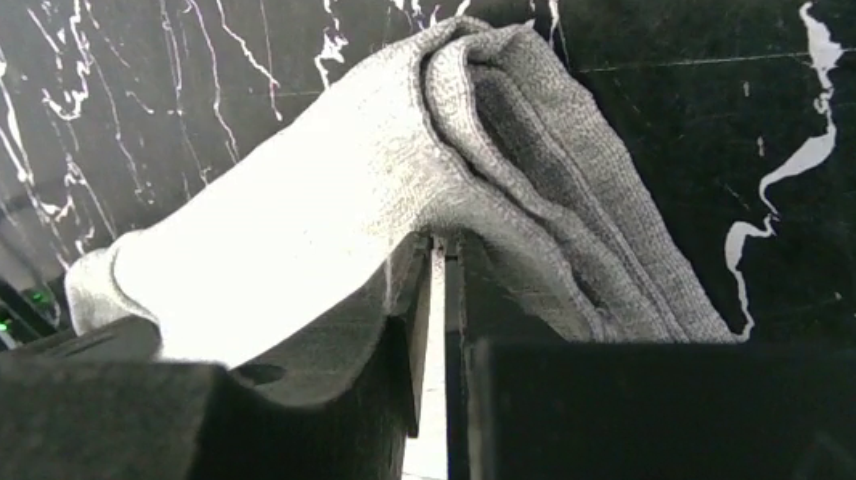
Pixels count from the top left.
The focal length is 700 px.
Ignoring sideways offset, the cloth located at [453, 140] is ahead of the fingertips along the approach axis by 0.9 cm.
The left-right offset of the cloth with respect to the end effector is 0.4 cm to the right.
